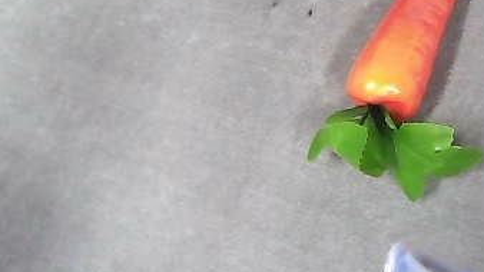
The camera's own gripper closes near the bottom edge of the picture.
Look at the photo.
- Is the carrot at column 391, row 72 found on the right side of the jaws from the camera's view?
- yes
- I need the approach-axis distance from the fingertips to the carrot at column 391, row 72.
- 8.2 inches
